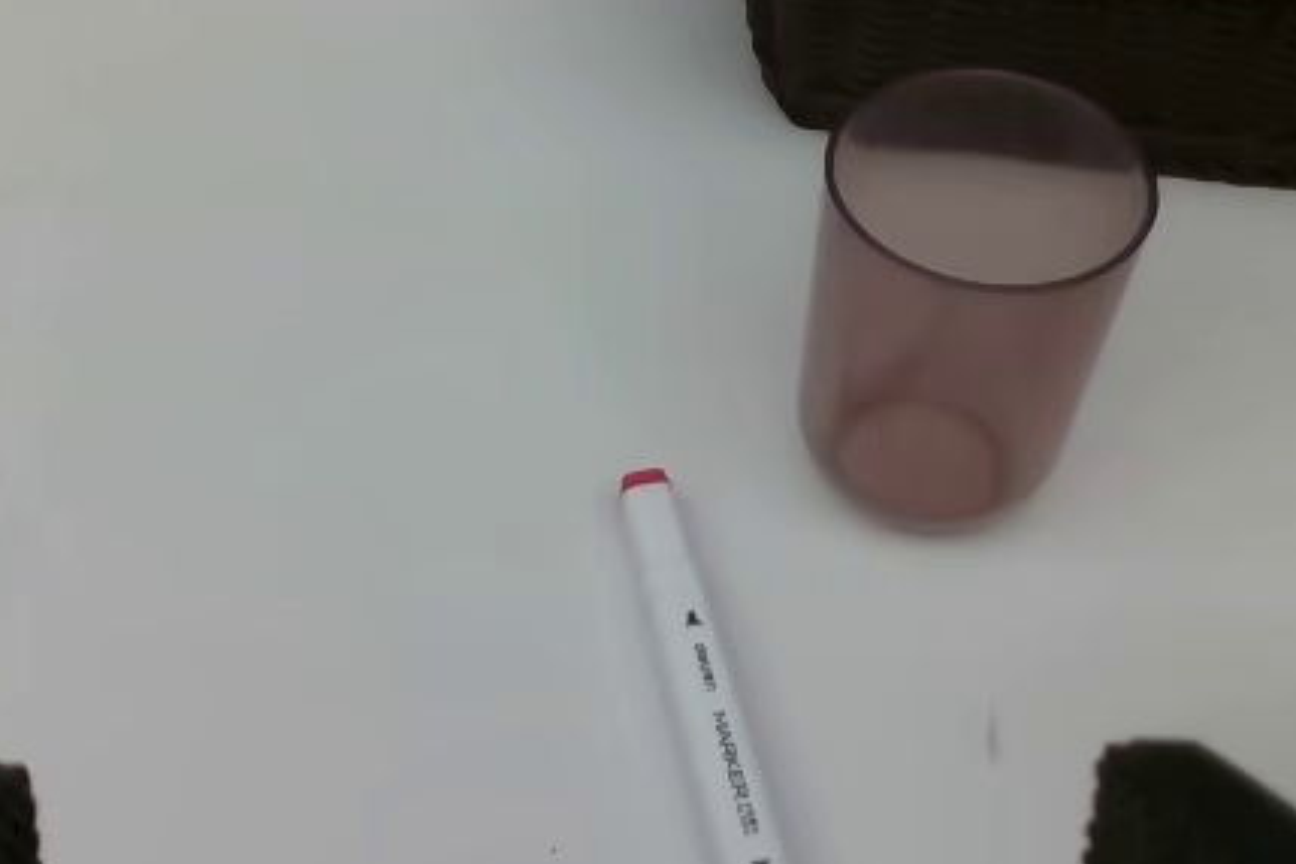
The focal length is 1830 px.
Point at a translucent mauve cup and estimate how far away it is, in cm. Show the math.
Pixel: (989, 209)
Edges: (863, 499), (1033, 79)
Size in pixels = sqrt((1033 - 863)^2 + (499 - 79)^2) = 453 px
Physical size: about 9.7 cm
Distance = focal length * physical size / size in pixels = 1830 * 9.7 / 453 = 39.2 cm
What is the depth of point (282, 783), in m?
0.370
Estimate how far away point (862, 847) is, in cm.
35.8
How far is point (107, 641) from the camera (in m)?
0.393
